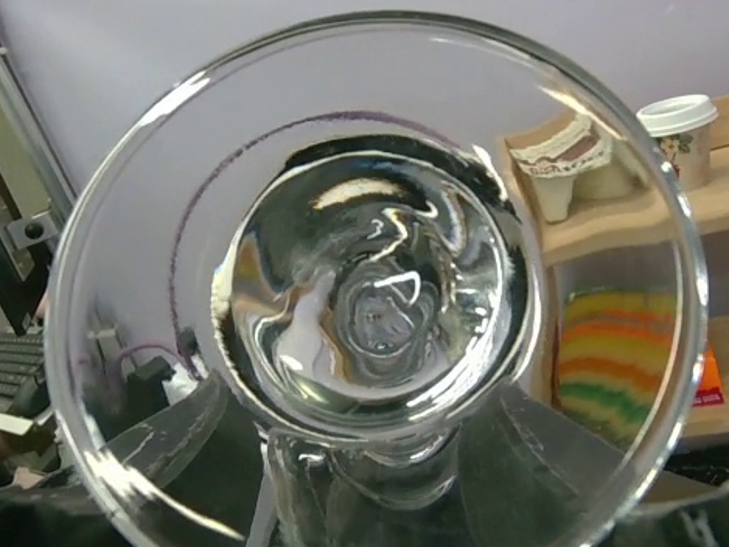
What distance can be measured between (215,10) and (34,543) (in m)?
0.801

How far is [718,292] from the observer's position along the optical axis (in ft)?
2.574

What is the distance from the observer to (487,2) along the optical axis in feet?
2.324

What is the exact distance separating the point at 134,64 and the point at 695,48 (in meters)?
0.685

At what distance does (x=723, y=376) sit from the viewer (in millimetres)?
648

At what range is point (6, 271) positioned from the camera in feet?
2.587

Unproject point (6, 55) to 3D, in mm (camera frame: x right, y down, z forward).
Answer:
(-471, -287, 799)

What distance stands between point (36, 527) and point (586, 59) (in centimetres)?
77.9

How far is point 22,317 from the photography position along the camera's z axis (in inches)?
30.33

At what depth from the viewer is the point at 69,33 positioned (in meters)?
0.787

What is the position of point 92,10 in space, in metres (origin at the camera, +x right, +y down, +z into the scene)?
(-0.345, -0.334, 0.772)

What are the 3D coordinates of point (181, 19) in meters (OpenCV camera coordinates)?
(-0.229, -0.317, 0.762)

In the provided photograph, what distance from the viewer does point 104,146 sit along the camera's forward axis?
2.754ft

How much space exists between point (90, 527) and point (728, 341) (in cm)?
78.5

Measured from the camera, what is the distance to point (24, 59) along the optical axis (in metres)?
0.807

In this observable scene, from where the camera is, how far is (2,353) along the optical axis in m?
1.013

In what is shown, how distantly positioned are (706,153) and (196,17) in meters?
0.600

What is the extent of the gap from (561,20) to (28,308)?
0.762 meters
